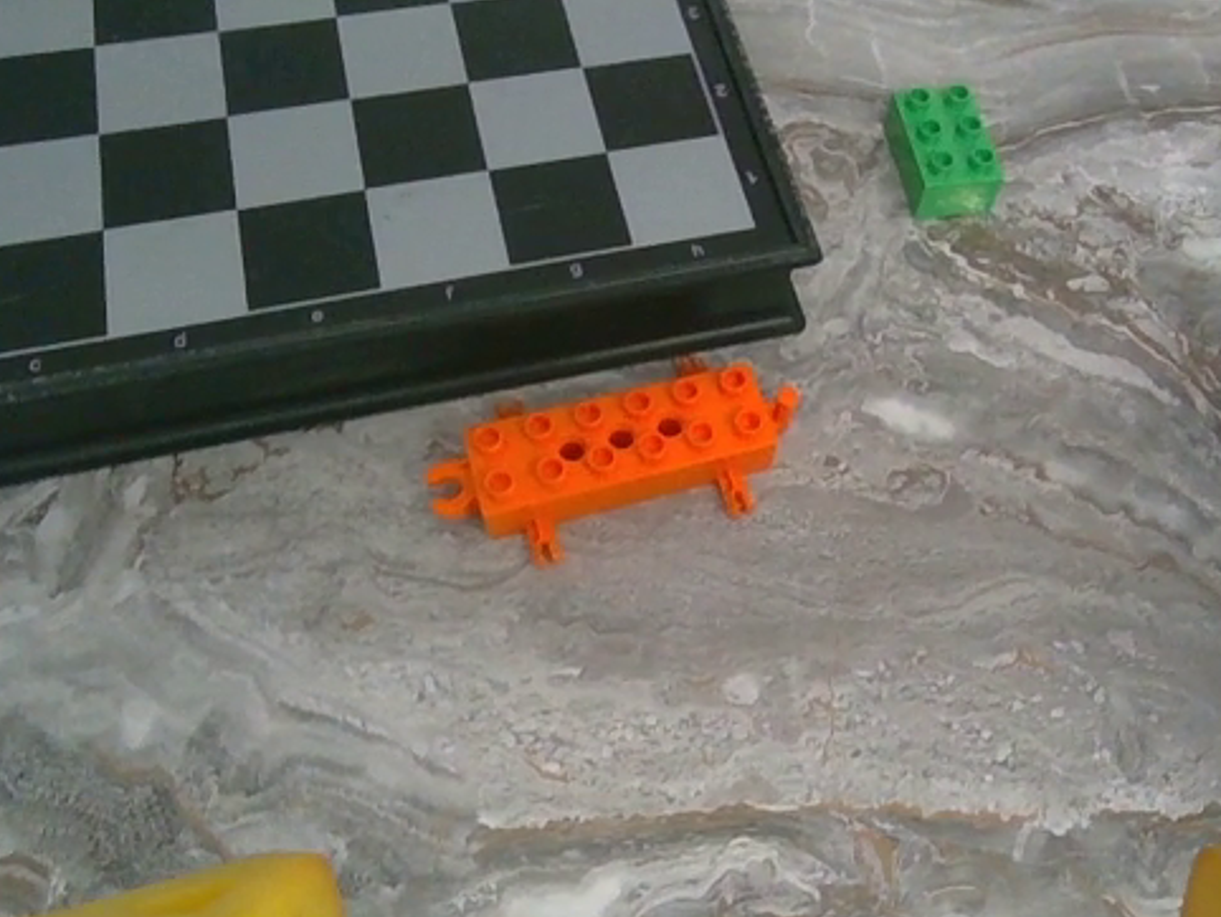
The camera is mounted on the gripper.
Cropping slivers off the image's upper edge, which object is lost sooner, the orange studded brick seen at (619,447) or the small green brick seen at (943,148)?
the small green brick
If a crop box centered on the small green brick seen at (943,148) were slid until it was centered on the orange studded brick seen at (619,447), would it slide left or right?
left
If the small green brick seen at (943,148) were packed so it is in the same image column as the orange studded brick seen at (619,447), would that mean pushing it right?
no
